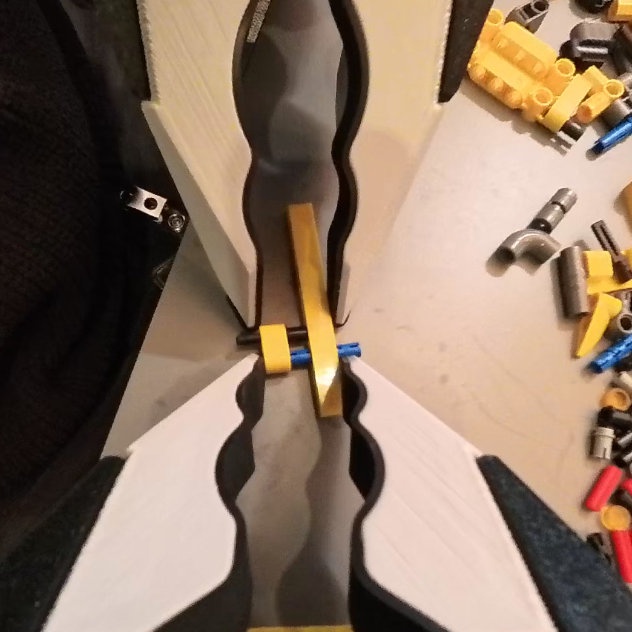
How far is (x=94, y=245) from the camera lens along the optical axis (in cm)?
22.4

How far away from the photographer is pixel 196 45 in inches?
4.67

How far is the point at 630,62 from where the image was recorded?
0.690ft

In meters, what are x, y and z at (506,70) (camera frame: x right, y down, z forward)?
(0.069, -0.084, 0.200)

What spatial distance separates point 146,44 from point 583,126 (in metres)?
0.16

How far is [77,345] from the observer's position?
21.6cm

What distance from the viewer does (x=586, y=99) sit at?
20.5 cm

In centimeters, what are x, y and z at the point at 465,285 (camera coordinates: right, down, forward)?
(5.1, -0.7, 17.4)

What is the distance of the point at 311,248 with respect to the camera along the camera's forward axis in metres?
0.17

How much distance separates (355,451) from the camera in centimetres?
11.0

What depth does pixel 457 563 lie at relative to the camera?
0.223ft

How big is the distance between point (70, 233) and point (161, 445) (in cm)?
14.4

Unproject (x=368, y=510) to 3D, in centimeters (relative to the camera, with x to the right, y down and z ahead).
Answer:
(1.0, 3.8, 8.6)

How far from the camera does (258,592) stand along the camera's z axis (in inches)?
5.10
